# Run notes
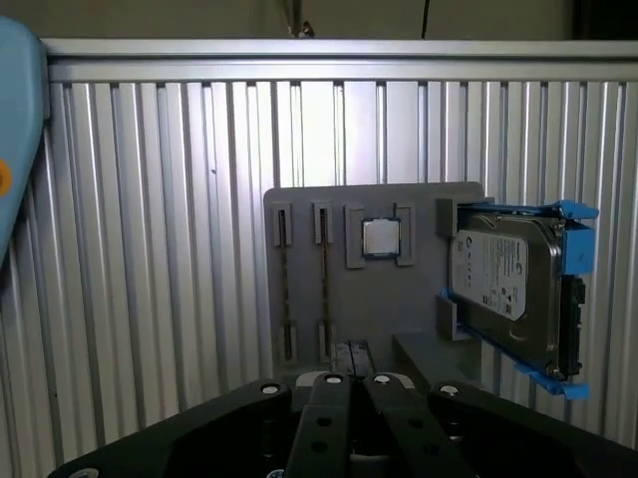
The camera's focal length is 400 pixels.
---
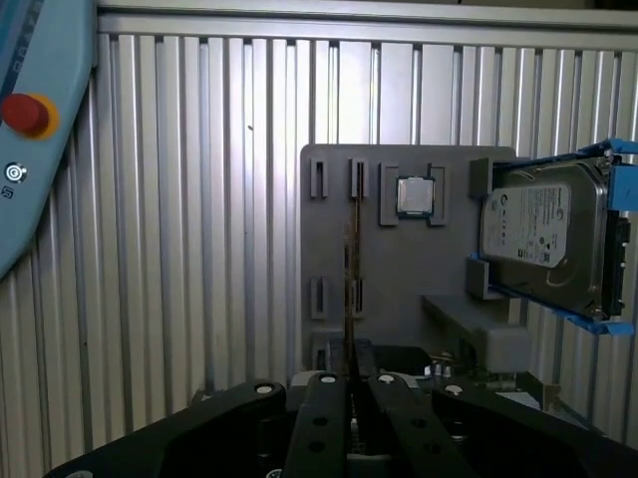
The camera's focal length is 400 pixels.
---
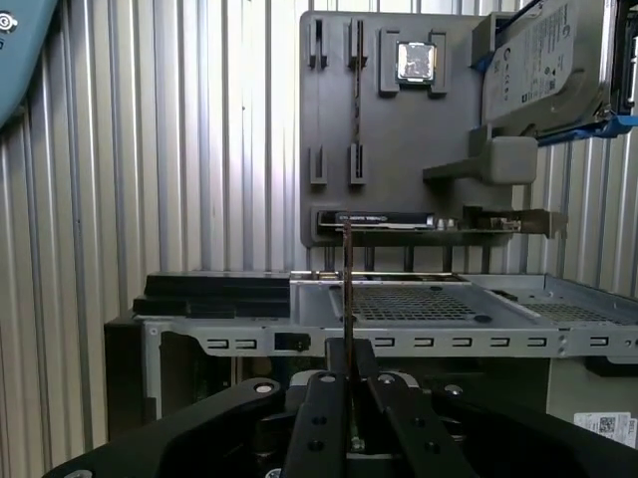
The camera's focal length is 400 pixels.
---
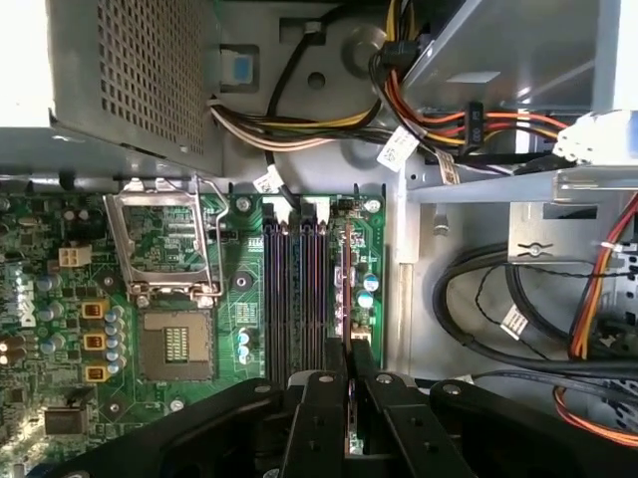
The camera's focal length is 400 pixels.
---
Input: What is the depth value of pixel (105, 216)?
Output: approx. 21.5 cm
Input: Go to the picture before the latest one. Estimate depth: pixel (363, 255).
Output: approx. 38.4 cm
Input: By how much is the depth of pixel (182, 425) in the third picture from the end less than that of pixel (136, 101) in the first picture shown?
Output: 25.8 cm
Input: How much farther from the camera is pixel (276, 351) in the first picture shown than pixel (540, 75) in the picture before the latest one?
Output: 9.0 cm
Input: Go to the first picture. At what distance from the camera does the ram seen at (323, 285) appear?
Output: approx. 36.8 cm
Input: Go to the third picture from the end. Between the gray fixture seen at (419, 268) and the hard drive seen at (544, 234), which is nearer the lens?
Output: the hard drive
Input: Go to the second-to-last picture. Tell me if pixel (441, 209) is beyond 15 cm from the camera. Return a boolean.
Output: true
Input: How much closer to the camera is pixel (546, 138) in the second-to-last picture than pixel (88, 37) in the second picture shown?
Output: 4.2 cm
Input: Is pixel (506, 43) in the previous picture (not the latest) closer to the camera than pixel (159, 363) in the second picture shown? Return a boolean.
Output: true
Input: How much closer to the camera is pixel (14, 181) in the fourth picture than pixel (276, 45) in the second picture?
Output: 14.3 cm
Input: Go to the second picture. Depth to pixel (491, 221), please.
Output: approx. 35.0 cm
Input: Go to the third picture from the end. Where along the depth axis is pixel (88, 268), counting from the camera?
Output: approx. 36.7 cm
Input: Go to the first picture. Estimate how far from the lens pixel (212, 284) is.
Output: approx. 37.0 cm
